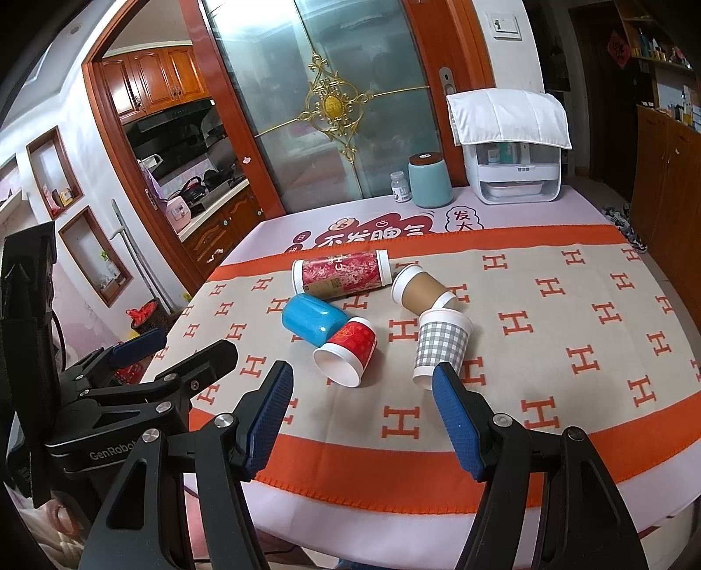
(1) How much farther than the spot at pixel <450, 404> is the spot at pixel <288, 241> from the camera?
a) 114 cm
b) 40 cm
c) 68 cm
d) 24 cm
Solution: c)
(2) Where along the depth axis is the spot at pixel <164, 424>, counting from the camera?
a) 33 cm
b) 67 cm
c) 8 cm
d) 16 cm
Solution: c)
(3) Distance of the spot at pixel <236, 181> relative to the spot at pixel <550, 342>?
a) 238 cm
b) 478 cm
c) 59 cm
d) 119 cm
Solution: a)
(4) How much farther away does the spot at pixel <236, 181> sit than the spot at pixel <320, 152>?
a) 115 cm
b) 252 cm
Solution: a)
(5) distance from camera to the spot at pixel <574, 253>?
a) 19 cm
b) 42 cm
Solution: b)
